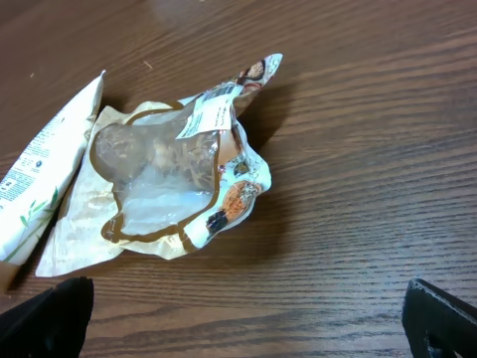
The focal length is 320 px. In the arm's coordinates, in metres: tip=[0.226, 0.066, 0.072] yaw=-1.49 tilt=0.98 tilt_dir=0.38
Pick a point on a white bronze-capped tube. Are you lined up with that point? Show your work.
White bronze-capped tube: pixel (30, 189)
Where the gripper would land if it went straight down: (313, 318)
Offset right in the image ≈ -0.228 m
Offset up in the image ≈ 0.104 m
Image right, in the arm's axes = (cos(yaw), sin(yaw)) = (cos(-1.49), sin(-1.49)) = (0.081, -0.997)
Image up, in the arm's axes = (-sin(yaw), cos(yaw)) = (0.997, 0.081)
Move = offset right · image right + offset up · image up = -0.228 · (0.081, -0.997) + 0.104 · (0.997, 0.081) = (0.085, 0.236) m
New position = tip + move = (0.226, 0.066) + (0.085, 0.236) = (0.311, 0.302) m
Distance to move = √(0.085² + 0.236²) = 0.251 m
Lined up (within 0.02 m)? 0.251 ≥ 0.02, so no
